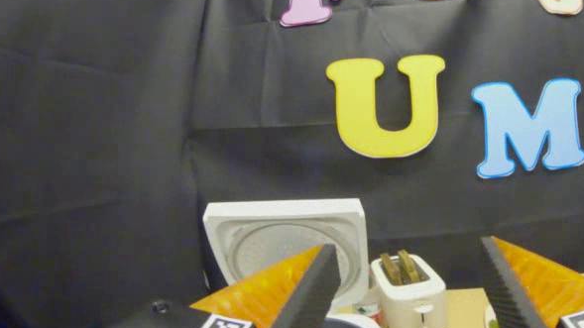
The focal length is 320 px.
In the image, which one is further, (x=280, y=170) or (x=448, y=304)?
(x=280, y=170)

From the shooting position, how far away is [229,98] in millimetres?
1112

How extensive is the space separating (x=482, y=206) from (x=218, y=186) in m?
0.88

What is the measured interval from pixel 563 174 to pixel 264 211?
85.2 cm

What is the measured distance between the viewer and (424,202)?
0.89 metres

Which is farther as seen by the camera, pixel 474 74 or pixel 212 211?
pixel 474 74

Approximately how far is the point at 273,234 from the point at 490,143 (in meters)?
0.69

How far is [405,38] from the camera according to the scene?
0.87 m

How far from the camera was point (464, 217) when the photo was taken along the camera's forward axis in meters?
0.84

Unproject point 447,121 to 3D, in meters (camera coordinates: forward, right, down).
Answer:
(0.838, 0.453, -0.136)

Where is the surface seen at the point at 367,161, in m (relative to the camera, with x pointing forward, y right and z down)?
(0.944, 0.227, -0.009)

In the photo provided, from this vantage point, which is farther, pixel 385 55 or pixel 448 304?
pixel 385 55

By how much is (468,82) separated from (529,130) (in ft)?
0.84

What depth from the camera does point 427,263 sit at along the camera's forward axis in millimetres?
897

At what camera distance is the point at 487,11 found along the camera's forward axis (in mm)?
749

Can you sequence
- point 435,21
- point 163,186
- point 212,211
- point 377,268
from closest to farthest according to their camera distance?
point 212,211 < point 377,268 < point 435,21 < point 163,186

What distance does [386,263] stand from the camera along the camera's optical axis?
0.72 meters

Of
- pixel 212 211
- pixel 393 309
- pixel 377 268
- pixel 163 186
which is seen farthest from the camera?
pixel 163 186

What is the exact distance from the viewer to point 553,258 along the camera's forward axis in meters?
0.72

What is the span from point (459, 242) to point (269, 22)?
1.07 meters

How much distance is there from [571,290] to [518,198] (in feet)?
2.94

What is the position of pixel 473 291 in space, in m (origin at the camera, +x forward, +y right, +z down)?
(0.765, 0.480, 0.462)

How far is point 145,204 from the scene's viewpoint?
3.129 ft
